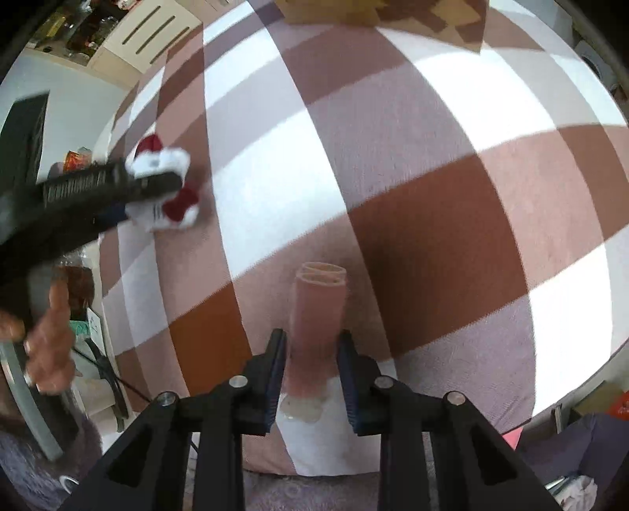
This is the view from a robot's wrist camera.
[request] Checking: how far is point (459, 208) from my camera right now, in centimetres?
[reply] 13.0 cm, roughly.
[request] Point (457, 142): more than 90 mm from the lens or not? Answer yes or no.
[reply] Yes
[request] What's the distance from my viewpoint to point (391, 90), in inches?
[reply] It's roughly 5.6 in from the lens.
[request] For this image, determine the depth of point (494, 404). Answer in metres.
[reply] The camera is 0.115 m from point (494, 404).
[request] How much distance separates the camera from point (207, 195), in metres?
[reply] Approximately 0.205 m.
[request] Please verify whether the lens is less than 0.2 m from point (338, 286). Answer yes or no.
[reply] Yes
